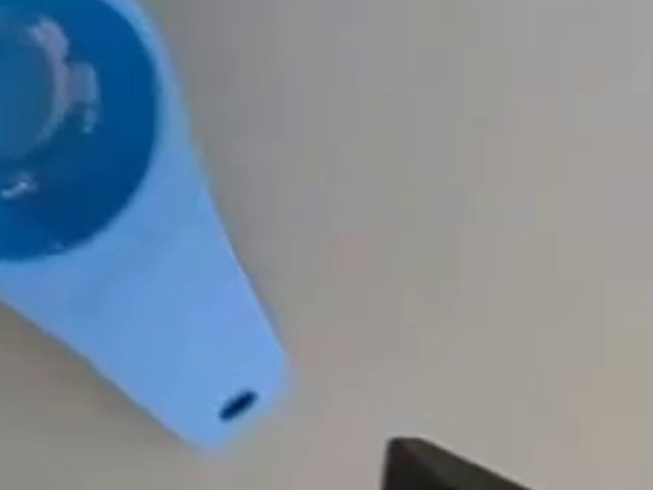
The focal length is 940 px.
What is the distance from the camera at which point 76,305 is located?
18.5 cm

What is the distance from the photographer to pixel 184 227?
0.198 meters

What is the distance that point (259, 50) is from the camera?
8.10 inches

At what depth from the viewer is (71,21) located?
16.9 centimetres

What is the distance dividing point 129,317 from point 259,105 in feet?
0.177

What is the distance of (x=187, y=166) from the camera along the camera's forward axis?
0.193 metres

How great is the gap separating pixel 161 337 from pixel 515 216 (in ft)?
0.334

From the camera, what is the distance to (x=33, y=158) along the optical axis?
0.177m

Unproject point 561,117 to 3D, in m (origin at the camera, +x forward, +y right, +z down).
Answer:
(0.256, 0.054, -0.030)

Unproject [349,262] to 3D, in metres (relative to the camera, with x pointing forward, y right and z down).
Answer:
(0.240, 0.004, 0.004)

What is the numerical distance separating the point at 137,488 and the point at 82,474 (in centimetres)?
1.7

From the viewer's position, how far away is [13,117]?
6.85 inches

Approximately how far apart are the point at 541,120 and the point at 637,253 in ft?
0.194

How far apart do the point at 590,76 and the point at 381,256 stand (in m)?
0.066

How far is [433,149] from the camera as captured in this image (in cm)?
23.9

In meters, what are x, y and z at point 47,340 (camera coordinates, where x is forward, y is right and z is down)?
(0.204, -0.062, 0.021)

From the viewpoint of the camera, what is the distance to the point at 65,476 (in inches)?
8.67
